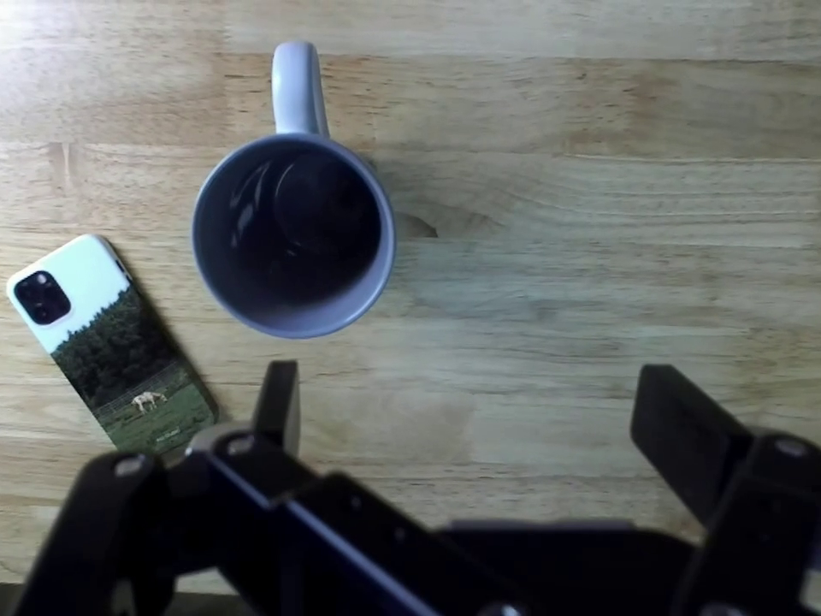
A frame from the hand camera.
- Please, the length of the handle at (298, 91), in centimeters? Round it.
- 4 cm.
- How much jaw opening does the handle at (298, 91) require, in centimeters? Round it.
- 2 cm.
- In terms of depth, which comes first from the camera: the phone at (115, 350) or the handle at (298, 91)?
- The handle.
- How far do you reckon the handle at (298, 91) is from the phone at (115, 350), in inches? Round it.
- 9 in.
